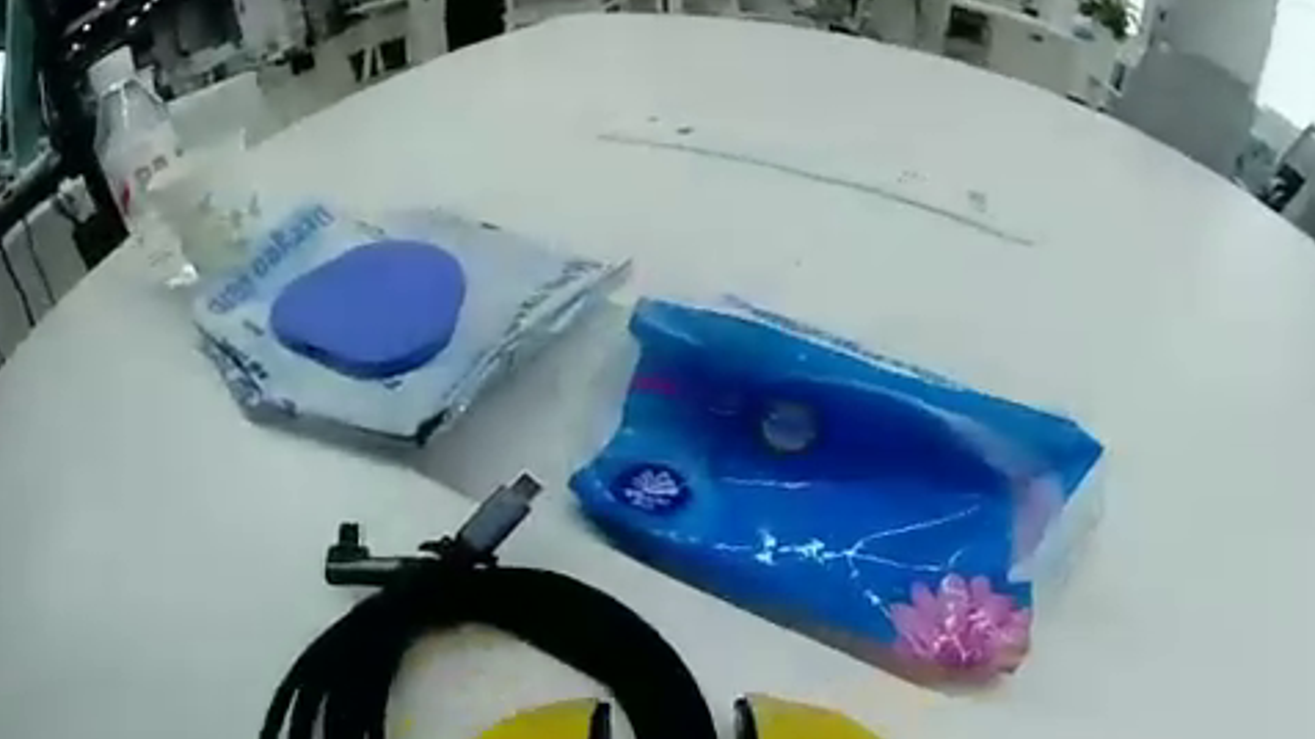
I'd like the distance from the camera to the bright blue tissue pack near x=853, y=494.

6.0 in.

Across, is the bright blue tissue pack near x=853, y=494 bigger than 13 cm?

nope

